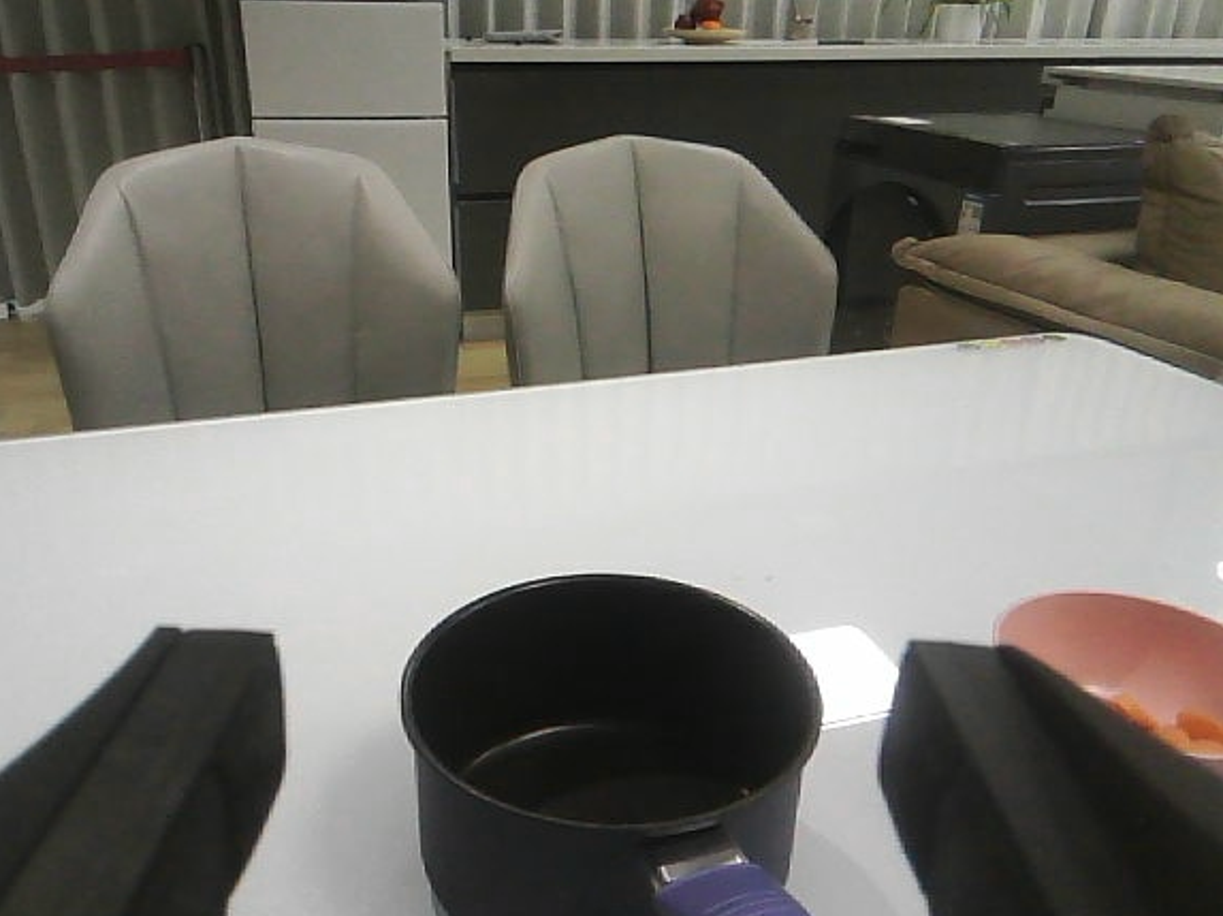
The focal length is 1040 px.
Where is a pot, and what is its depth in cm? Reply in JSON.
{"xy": [611, 729], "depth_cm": 52.1}
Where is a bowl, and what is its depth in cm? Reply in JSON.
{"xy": [1153, 658], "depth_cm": 54.3}
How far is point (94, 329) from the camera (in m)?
1.201
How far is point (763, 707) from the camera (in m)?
0.461
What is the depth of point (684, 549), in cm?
71.2
